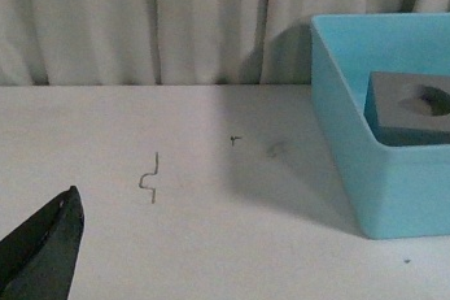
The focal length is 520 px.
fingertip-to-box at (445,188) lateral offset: Right 0.151 metres.
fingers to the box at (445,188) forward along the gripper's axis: 0.224 metres.
